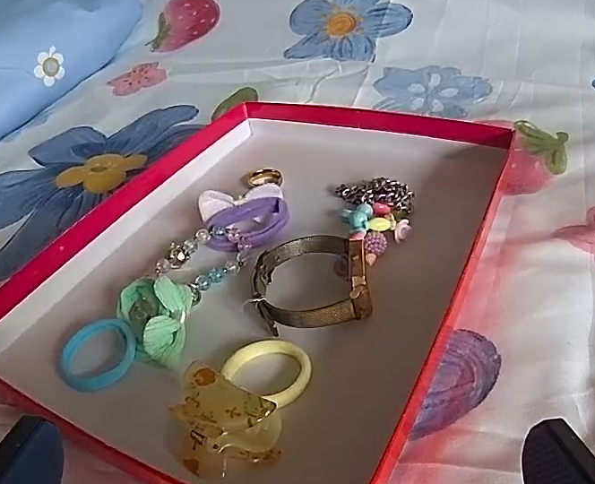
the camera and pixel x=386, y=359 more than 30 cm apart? No
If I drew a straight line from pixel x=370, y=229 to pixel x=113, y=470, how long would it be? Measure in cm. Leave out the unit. 17.5
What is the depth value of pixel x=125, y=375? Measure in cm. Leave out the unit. 23.7
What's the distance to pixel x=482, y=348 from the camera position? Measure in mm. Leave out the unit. 226
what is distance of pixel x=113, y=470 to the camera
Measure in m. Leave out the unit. 0.185
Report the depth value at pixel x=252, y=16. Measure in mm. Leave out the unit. 658
